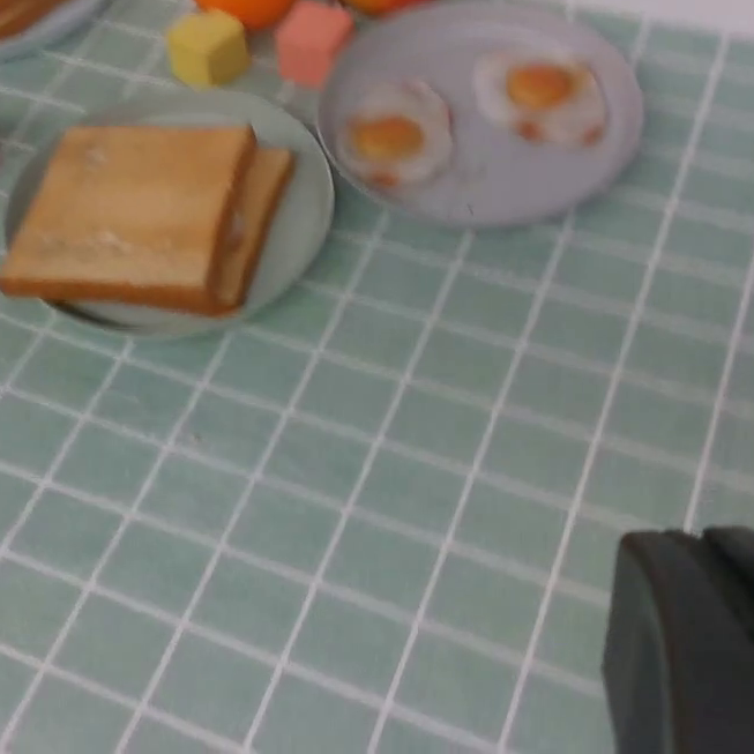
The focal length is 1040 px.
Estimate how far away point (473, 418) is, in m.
0.510
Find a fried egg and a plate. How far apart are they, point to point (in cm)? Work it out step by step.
Fried egg: pixel (536, 88), depth ~ 62.2 cm
Plate: pixel (510, 184), depth ~ 58.9 cm
Gap in the image plane ~ 6.6 cm
Depth gap = 62.2 - 58.9 = 3.3 cm
Straight-line distance = sqrt(gap in the image plane**2 + depth gap**2) = sqrt(6.6**2 + 3.3**2) = 7.4 cm
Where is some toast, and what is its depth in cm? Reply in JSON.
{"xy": [120, 238], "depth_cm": 54.1}
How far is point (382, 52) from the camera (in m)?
0.648
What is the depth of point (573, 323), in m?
0.537
